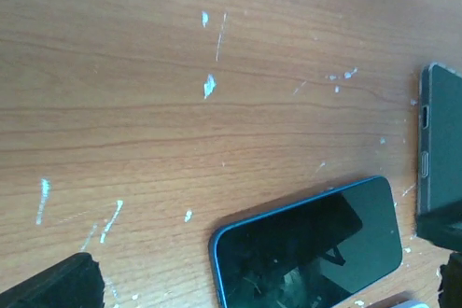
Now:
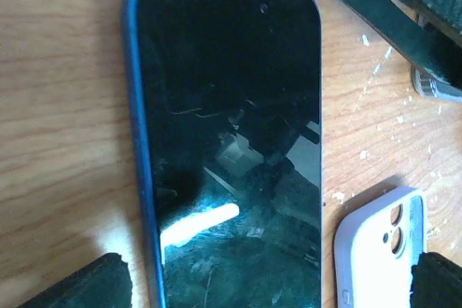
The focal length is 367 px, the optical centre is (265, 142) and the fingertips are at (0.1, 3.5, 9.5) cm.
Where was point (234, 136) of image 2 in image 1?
[288, 272]
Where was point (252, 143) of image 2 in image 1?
[299, 271]
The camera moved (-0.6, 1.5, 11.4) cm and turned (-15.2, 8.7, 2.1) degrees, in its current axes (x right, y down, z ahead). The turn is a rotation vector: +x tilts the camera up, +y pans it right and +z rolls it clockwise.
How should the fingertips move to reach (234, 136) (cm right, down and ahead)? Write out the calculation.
Match in image 1: (288, 272)
Lens distortion: too large to triangulate
Estimated depth: about 11.2 cm
Right of the camera = (x - centre x) * depth / focal length = (234 - 265) * 11.2 / 367 = -0.9 cm
Down from the camera = (y - centre y) * depth / focal length = (136 - 142) * 11.2 / 367 = -0.2 cm
From the fingertips = (right, down, depth) - fingertips = (-0.9, -0.2, 11.2) - (0.1, 3.5, 9.5) = (-1.0, -3.7, 1.7) cm
Between the fingers? no
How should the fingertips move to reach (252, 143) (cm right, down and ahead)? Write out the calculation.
Match in image 1: (299, 271)
Lens distortion: too large to triangulate
Estimated depth: about 11.7 cm
Right of the camera = (x - centre x) * depth / focal length = (252 - 265) * 11.7 / 367 = -0.4 cm
Down from the camera = (y - centre y) * depth / focal length = (143 - 142) * 11.7 / 367 = 0.0 cm
From the fingertips = (right, down, depth) - fingertips = (-0.4, 0.0, 11.7) - (0.1, 3.5, 9.5) = (-0.5, -3.5, 2.2) cm
Between the fingers? no
